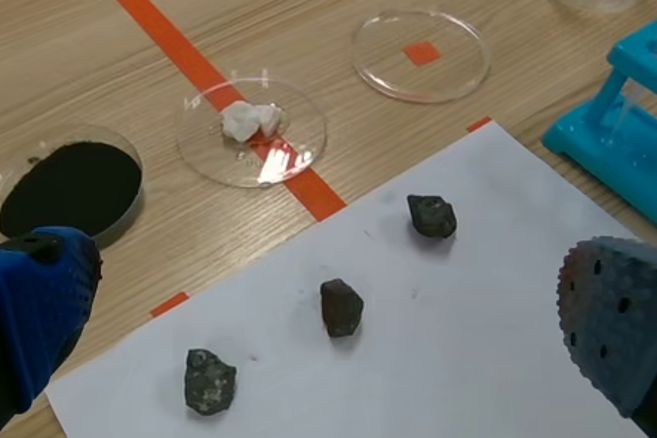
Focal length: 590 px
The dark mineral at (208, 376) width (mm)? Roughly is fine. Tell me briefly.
Around 22 millimeters, I'd say.

